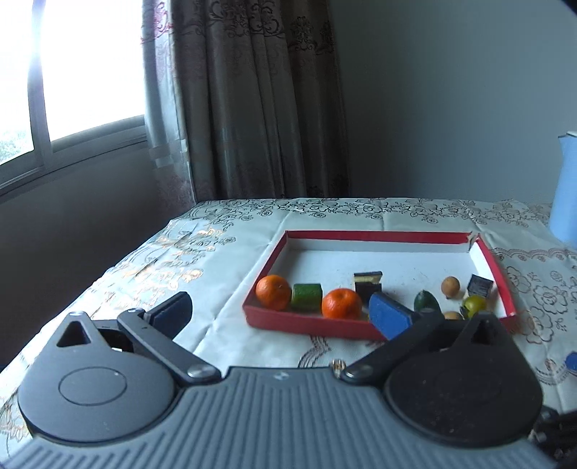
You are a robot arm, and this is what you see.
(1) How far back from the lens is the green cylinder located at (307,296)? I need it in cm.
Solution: 29.8 cm
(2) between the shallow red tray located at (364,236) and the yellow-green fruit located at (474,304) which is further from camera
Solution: the shallow red tray
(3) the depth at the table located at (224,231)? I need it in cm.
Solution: 54.5 cm
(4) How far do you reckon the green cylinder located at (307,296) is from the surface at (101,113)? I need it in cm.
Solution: 83.9 cm
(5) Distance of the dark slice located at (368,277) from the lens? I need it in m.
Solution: 0.303 m
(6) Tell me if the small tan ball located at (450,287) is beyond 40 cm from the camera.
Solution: nope
